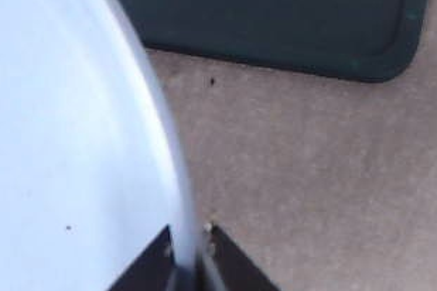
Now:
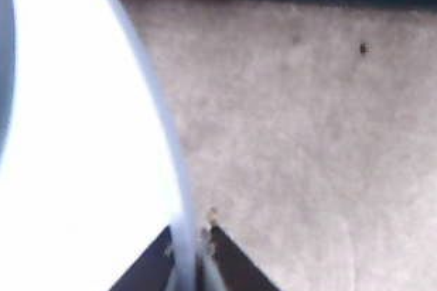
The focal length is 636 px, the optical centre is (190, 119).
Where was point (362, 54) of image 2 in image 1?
[212, 84]
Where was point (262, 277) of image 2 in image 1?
on the gripper
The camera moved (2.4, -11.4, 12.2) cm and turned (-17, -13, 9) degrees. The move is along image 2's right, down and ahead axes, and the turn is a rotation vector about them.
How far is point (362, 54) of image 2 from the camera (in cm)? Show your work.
Same point in image 1: (212, 84)
Lens distortion: small
With the camera's turn undone = (212, 84) rotated by (17, 13, -9) degrees = (345, -135)
Shift in y = -135 - 54 = -189 px
Pixels from centre = -135 - 119 = -254 px
Depth = (focal length × move down - pixels from centre × move ahead) / shift = (636 × (-11.4) - (-254) × 12.2) / (-189) = (-7250.4 - (-3098.8)) / (-189) = -4151.6 / (-189) = 22.0 cm
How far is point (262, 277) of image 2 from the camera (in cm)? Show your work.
Same point in image 1: it moves with the camera, so can't triangulate
Depth by eye ≈ 10.5 cm
